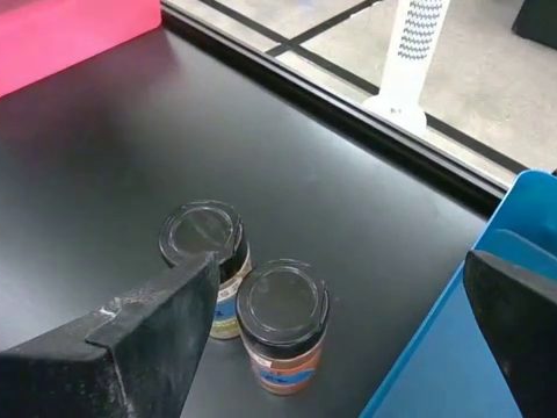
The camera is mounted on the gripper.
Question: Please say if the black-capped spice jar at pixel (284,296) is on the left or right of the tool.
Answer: The black-capped spice jar at pixel (284,296)? left.

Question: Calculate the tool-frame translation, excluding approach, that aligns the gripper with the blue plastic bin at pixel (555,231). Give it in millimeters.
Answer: Move 185 mm to the right and 70 mm down.

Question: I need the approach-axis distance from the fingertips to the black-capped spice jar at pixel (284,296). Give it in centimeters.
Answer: Roughly 5.5 cm ahead of the tips.

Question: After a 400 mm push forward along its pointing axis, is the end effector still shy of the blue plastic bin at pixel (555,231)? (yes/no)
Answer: No

